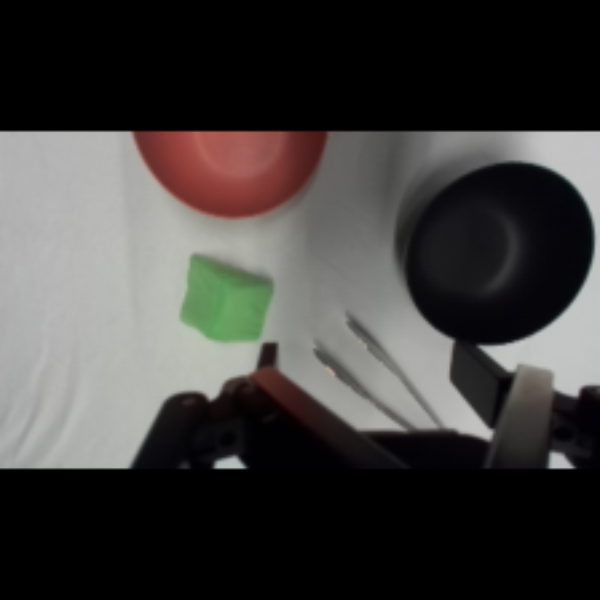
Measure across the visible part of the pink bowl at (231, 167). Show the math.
Physical size ≈ 14.6 cm
Opposite edges: (154, 174), (312, 174)
Size in the image = 312 - 154 = 158 px
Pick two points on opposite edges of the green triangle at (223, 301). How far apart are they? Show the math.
Physical size ≈ 9.4 cm
Opposite edges: (186, 290), (265, 314)
Size in the image = √((265 - 186)² + (314 - 290)²) = 83 px
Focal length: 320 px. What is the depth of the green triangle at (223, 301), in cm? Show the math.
Depth = focal length × physical size / size in the image = 320 × 9.4 / 83 = 36.2 cm
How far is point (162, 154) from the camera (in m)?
0.306
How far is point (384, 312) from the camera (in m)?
0.394
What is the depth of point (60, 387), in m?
0.420
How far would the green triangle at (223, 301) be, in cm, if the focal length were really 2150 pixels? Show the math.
Depth = focal length × physical size / size in the image = 2150 × 9.4 / 83 = 243.5 cm
